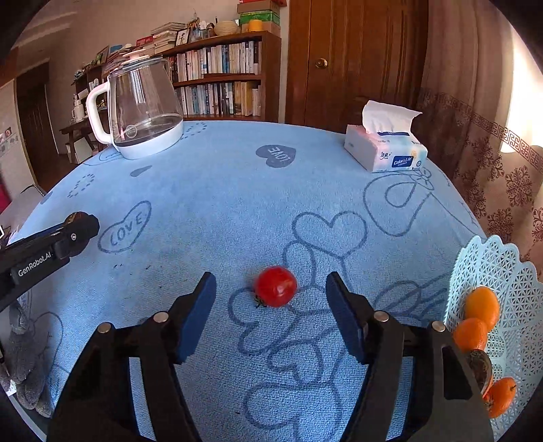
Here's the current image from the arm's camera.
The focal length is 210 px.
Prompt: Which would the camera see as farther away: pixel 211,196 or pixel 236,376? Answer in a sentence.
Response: Pixel 211,196 is the farther one.

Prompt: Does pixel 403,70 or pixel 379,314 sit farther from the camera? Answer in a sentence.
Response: Pixel 403,70 is further away.

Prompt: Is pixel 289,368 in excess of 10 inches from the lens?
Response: No

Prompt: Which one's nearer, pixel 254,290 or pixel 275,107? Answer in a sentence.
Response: I'd say pixel 254,290.

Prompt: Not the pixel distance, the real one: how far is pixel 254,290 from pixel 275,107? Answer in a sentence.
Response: I get 49.4 inches.

